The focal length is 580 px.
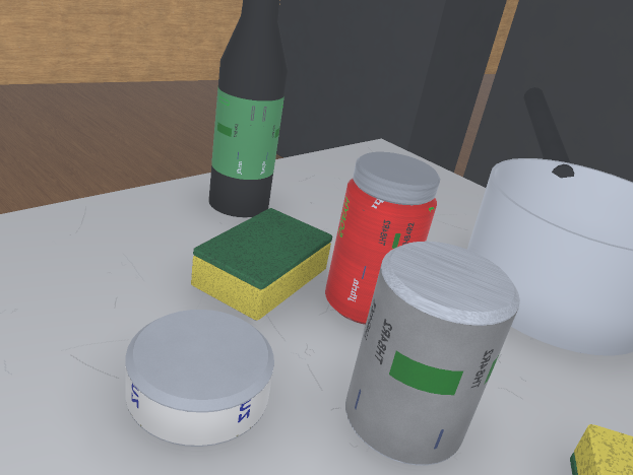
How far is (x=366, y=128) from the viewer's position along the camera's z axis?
1.950 metres

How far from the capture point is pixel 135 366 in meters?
0.314

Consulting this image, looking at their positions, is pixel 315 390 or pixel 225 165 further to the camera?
pixel 225 165

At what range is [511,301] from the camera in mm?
293

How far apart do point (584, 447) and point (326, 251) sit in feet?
0.762

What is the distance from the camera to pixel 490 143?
1.025m

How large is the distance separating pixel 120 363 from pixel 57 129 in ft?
6.773

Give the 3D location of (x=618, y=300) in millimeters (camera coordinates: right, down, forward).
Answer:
(221, 46, 428)

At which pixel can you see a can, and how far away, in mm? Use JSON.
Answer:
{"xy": [428, 350], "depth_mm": 289}

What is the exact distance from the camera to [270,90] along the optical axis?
49.9 cm

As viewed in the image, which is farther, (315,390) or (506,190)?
(506,190)

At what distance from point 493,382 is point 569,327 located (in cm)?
8.6

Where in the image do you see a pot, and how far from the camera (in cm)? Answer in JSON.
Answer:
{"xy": [573, 268], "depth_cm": 42.4}

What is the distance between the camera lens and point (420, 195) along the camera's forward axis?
1.265 feet

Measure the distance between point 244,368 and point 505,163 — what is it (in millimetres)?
323

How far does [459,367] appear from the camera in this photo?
0.292 m

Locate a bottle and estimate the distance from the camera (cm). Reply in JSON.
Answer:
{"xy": [250, 94], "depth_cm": 49.4}

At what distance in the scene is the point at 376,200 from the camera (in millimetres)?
390

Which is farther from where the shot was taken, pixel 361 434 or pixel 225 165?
pixel 225 165

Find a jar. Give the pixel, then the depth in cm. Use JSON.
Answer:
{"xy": [378, 225], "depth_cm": 39.2}

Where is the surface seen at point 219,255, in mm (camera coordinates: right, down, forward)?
(-71, 13, 426)
